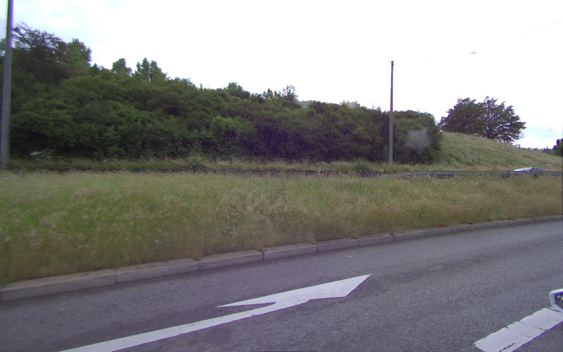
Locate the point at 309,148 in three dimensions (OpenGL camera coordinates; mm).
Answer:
(2472, 2781, -28067)

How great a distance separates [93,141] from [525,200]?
23.2m

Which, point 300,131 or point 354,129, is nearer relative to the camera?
point 300,131

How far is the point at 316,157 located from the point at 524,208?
1836cm

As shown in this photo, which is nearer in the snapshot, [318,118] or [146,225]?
[146,225]

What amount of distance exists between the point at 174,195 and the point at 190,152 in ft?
53.8

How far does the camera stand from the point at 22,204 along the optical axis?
4756 mm

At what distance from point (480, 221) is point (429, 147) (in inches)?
1126

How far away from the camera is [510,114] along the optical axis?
57575 mm

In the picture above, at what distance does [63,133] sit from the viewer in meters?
17.4

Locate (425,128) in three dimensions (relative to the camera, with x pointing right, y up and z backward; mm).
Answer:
(17510, 5923, -35687)

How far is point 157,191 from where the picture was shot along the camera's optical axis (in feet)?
25.1

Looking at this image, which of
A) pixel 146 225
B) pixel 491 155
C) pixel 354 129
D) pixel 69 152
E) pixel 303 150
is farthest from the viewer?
pixel 491 155

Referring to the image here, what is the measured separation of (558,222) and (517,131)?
2144 inches

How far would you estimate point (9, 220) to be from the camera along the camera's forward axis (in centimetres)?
442

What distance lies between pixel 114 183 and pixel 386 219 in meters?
7.17

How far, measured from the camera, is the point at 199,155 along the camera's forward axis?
20.9 meters

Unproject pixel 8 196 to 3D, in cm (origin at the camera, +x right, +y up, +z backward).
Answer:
(-528, -35, -553)

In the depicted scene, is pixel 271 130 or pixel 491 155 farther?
pixel 491 155

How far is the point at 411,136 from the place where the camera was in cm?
3265

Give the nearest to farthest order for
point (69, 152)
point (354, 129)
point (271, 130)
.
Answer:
point (69, 152)
point (271, 130)
point (354, 129)

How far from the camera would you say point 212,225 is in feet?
18.4

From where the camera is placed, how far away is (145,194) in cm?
646
